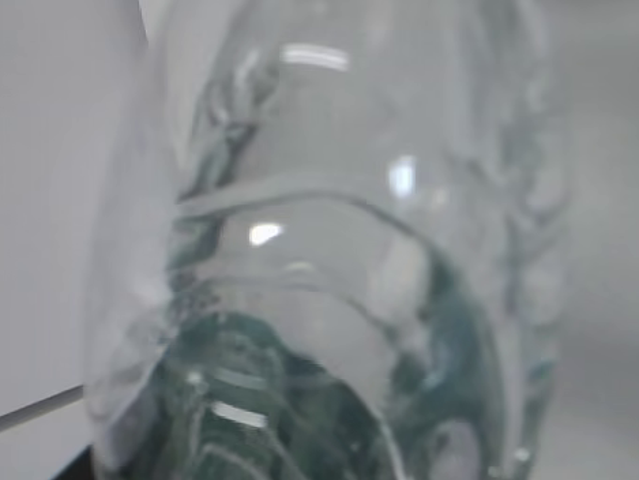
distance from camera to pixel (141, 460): 9.2 cm
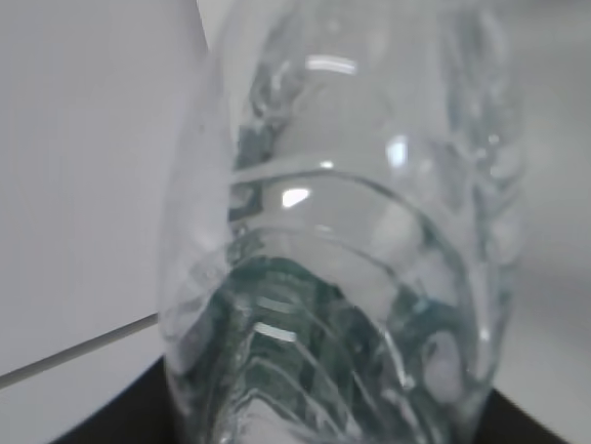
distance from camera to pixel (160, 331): 38.3 cm
